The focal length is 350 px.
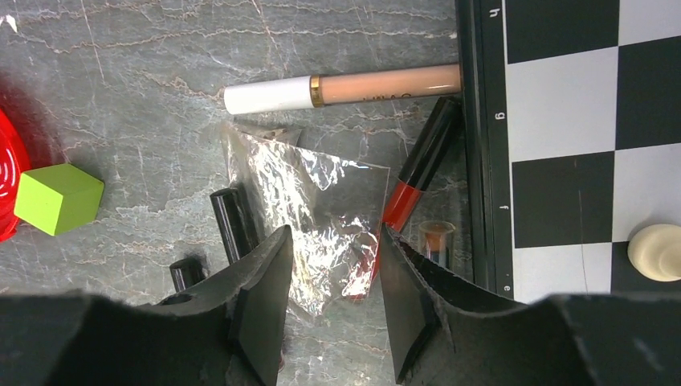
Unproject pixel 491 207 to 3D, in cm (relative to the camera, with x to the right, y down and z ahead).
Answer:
(6.0, 0.5, 13.8)

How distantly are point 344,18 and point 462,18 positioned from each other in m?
0.050

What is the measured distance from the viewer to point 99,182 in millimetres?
186

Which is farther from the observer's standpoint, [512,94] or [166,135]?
[166,135]

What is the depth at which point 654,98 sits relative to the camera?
4.66 inches

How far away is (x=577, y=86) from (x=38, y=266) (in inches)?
11.59

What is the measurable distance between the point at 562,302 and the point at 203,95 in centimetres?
16.8

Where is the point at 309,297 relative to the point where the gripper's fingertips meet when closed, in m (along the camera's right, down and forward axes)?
(-0.012, 0.032, 0.017)

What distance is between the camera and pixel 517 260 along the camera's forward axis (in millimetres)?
141

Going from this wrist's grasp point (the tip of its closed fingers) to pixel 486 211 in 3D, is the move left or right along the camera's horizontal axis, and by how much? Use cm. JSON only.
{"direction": "right", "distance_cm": 6.0}

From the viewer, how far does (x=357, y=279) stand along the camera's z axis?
0.164 m

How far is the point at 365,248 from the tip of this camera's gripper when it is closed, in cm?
1.9

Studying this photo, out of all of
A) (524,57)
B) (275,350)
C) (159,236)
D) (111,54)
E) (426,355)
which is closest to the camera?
(426,355)

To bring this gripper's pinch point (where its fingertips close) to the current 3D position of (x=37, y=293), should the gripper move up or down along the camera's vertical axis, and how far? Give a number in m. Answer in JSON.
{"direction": "down", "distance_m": 0.045}

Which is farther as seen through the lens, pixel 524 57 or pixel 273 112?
pixel 273 112

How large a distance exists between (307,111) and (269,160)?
2.9 cm

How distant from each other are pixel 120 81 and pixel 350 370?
0.193 meters

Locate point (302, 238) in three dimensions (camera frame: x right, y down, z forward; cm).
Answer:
(-1.6, 2.0, 15.7)

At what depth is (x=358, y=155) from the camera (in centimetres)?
16.1

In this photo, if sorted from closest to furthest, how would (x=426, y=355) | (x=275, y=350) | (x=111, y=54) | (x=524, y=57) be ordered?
(x=426, y=355)
(x=275, y=350)
(x=524, y=57)
(x=111, y=54)

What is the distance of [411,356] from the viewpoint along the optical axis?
0.241 ft

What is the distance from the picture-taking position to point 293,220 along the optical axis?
155 mm

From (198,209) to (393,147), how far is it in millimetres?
105

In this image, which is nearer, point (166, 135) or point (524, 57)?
point (524, 57)

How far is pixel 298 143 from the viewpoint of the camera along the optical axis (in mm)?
164

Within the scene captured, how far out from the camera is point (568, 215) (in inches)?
5.23

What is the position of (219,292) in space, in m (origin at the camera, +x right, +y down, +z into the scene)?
(-0.027, 0.023, 0.080)
